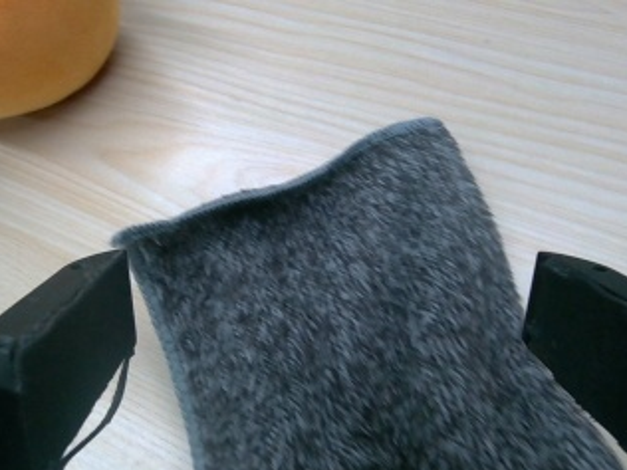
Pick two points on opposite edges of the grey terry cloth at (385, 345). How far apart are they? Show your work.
Physical span ≈ 12.2 cm
Edge pixels: (186, 424), (515, 295)
Span in the image = √((515 − 186)² + (424 − 295)²) = 353 px
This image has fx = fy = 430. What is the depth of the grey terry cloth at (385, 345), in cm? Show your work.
Depth = focal length × physical span / span in the image = 430 × 12.2 / 353 = 14.9 cm
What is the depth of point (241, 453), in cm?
13.2
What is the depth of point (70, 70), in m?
0.211
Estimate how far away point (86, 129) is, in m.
0.230
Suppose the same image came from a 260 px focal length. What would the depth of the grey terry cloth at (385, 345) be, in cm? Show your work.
Depth = focal length × physical span / span in the image = 260 × 12.2 / 353 = 9.0 cm
